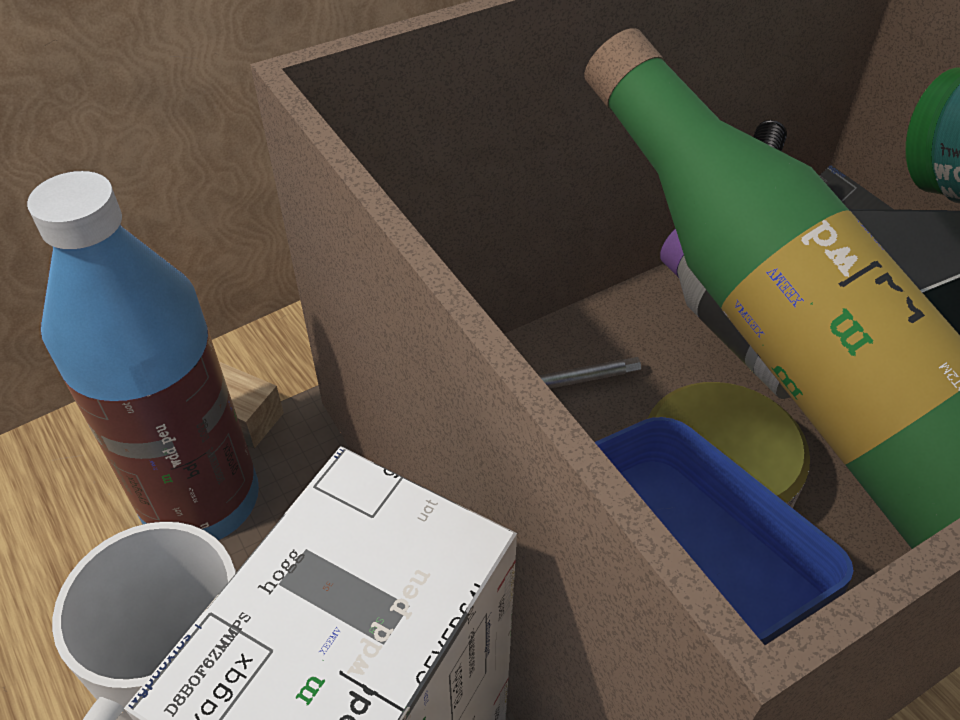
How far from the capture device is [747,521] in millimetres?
412

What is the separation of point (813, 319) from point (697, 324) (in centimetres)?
24.8

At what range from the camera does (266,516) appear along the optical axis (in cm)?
47.6

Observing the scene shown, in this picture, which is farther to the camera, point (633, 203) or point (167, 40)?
point (167, 40)

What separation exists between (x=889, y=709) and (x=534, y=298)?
0.291 metres

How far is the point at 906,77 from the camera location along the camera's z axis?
550mm

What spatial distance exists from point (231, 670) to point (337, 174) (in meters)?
0.168

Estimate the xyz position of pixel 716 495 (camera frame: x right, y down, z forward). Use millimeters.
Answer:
(113, 65, 425)

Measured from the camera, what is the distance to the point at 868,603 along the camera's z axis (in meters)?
0.206

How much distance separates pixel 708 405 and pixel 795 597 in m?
0.122

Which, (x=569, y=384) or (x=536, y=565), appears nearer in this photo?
(x=536, y=565)

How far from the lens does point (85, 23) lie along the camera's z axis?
73.0cm

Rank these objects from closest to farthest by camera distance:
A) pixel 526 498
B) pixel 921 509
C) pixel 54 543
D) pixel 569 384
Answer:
pixel 526 498 < pixel 921 509 < pixel 54 543 < pixel 569 384

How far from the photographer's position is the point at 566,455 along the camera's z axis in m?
0.234

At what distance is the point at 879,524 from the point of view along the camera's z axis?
469mm

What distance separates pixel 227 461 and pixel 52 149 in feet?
1.590

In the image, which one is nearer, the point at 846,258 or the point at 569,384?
the point at 846,258

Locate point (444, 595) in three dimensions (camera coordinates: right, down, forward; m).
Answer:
(-0.010, 0.065, 0.245)

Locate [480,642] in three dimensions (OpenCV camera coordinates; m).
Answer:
(0.000, 0.086, 0.271)

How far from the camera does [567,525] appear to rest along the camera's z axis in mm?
251

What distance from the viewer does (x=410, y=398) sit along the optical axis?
0.346 meters

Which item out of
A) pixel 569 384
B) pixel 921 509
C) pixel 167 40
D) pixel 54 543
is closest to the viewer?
pixel 921 509

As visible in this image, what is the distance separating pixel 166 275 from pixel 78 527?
18.2 cm
